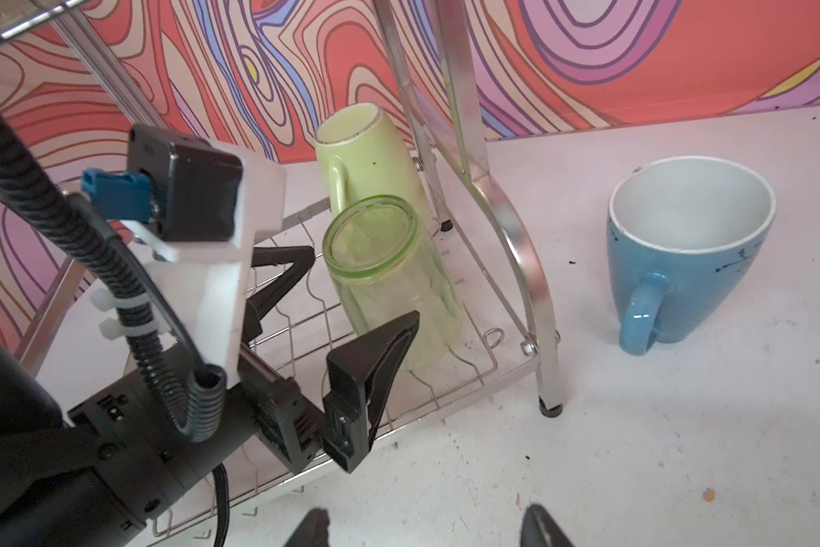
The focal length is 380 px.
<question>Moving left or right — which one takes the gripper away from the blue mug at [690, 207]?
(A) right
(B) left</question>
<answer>B</answer>
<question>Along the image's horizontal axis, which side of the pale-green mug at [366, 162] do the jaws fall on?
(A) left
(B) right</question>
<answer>B</answer>
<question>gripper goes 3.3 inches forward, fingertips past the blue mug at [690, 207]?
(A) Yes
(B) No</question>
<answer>B</answer>
